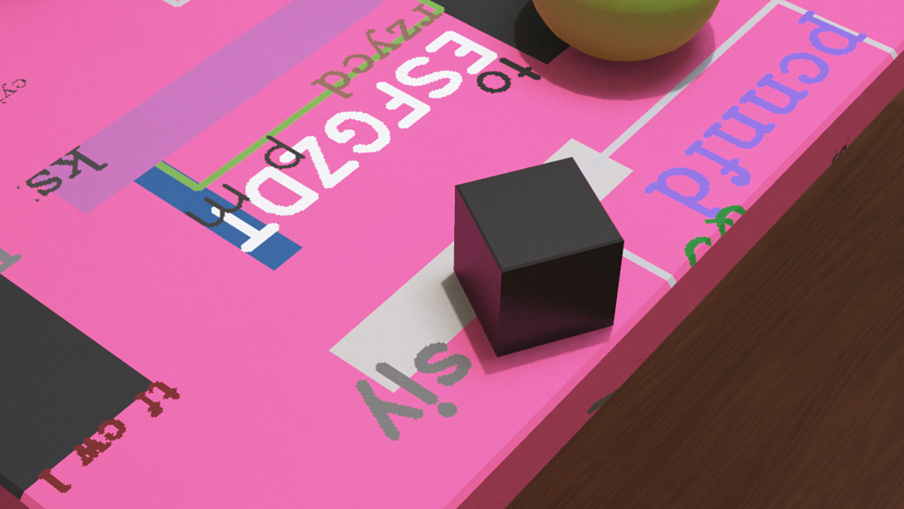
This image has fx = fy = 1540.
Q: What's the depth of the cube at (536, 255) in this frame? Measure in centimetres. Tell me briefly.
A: From the viewpoint of this photo, the cube at (536, 255) is 43.8 centimeters away.
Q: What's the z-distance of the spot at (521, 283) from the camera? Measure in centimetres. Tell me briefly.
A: Relative to the camera, the spot at (521, 283) sits at a depth of 44.0 centimeters.
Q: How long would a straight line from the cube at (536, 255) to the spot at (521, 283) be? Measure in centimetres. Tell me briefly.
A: The distance of the cube at (536, 255) from the spot at (521, 283) is about 0.9 centimeters.
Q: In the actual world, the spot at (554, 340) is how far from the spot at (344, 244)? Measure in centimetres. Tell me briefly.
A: Measured in 3D, the distance from the spot at (554, 340) to the spot at (344, 244) is 7.7 centimeters.
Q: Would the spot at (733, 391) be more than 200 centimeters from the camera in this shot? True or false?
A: False
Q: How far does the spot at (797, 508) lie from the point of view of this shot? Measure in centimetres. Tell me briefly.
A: The range from the camera to the spot at (797, 508) is 116.9 centimeters.
